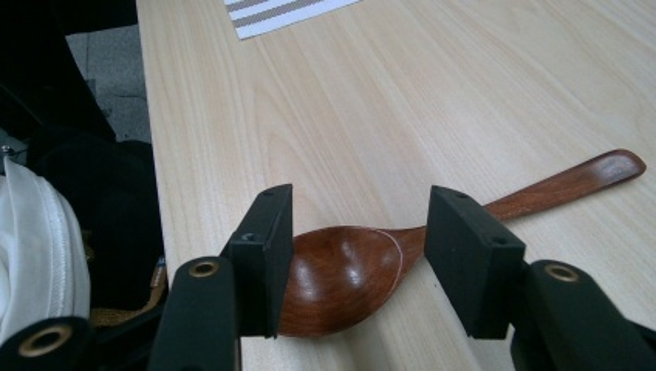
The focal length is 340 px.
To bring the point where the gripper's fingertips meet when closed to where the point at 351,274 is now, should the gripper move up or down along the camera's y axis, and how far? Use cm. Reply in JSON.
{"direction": "down", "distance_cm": 2.9}

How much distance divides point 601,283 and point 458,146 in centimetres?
8.2

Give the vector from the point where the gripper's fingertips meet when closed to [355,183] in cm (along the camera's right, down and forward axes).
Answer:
(0.5, -0.8, 5.5)

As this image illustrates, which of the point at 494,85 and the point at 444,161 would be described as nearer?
the point at 444,161

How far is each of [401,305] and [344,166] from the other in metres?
0.072

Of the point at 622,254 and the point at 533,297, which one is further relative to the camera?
the point at 622,254

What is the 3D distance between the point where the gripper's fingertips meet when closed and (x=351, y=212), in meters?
0.047

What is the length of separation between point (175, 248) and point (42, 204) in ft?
0.396

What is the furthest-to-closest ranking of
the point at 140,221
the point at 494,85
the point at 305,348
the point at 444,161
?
the point at 140,221 → the point at 494,85 → the point at 444,161 → the point at 305,348

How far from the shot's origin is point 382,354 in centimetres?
12.8

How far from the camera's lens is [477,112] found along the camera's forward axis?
18.2 centimetres

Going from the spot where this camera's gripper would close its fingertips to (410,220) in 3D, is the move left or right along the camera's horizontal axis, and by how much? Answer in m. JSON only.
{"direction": "right", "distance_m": 0.029}

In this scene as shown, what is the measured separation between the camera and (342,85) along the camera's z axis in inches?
7.98

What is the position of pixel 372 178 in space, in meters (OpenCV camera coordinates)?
(0.022, -0.003, 0.168)

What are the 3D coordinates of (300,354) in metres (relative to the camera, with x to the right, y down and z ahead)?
(-0.010, 0.066, 0.130)

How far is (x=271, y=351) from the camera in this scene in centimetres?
13.2

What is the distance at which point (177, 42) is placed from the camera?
0.243m

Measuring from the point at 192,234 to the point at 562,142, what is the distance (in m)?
0.188

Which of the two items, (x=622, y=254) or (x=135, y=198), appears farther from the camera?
(x=135, y=198)

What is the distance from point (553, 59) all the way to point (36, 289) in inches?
12.41

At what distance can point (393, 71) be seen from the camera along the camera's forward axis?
0.204 meters

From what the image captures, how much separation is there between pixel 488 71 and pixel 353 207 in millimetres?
118

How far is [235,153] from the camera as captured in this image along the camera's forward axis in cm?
18.4

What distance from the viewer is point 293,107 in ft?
0.650

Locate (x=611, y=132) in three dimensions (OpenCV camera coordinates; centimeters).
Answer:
(14.3, -2.7, 16.7)

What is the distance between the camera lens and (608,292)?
5.14 inches

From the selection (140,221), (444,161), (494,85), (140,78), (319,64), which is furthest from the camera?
(140,78)
